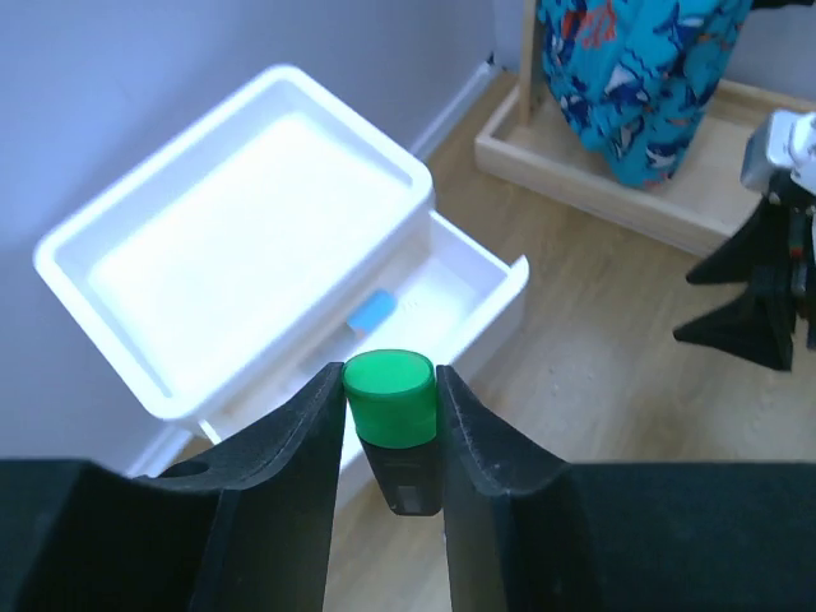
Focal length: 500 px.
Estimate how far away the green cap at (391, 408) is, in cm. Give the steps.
Real size ~ 2.8 cm
Opposite edges: (387, 349), (394, 447)
Apparent size = sqrt((394 - 387)**2 + (447 - 349)**2) = 98 px
Distance = focal length * real size / apparent size = 500 * 2.8 / 98 = 14.3 cm
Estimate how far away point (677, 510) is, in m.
0.032
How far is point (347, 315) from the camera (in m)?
0.428
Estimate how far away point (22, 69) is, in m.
0.335
